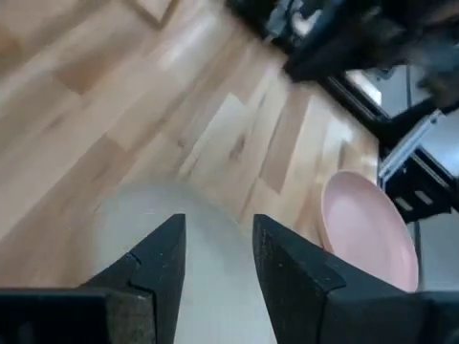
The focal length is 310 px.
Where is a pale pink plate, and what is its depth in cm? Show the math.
Location: (366, 238)
Opposite edges: (321, 200), (415, 254)
Span in pixels = √((415 − 321)² + (254 − 200)²) = 108 px
Actual span ≈ 16.7 cm
Depth = focal length × actual span / span in pixels = 310 × 16.7 / 108 = 47.9 cm
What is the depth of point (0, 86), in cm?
29.0
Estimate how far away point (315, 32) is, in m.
0.263
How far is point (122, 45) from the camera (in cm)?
39.2
